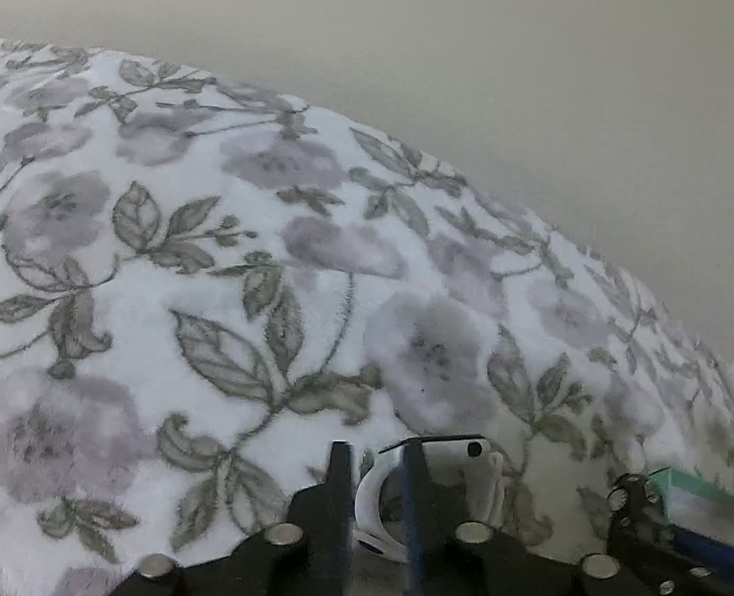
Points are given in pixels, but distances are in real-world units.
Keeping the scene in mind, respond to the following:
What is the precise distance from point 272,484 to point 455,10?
1.025 feet

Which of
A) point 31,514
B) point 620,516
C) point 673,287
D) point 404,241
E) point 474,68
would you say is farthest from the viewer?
point 673,287

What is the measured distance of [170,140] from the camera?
228 millimetres

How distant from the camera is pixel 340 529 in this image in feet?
0.244

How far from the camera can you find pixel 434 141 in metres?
0.316

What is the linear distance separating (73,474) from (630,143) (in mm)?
405

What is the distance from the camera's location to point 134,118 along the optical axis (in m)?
0.231

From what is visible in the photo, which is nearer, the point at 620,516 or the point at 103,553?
the point at 103,553

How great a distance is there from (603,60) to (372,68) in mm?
177

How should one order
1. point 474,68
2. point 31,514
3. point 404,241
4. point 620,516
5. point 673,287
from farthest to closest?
point 673,287
point 474,68
point 404,241
point 620,516
point 31,514

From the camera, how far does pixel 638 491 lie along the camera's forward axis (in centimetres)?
14.5

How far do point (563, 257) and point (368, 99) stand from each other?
197mm

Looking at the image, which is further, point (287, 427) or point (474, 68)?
point (474, 68)

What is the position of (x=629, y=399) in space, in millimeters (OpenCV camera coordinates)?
(177, 64, 235)

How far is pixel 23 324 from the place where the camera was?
0.434ft

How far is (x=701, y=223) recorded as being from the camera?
0.972ft

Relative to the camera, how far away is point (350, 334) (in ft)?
0.613

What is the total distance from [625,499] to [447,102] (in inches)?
11.32

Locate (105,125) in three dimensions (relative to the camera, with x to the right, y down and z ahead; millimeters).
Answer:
(-170, -119, 219)

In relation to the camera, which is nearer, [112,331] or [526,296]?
[112,331]

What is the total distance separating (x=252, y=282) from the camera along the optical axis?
177 millimetres

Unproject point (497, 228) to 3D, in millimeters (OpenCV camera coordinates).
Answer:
(94, -52, 290)

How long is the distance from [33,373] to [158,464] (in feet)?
0.214
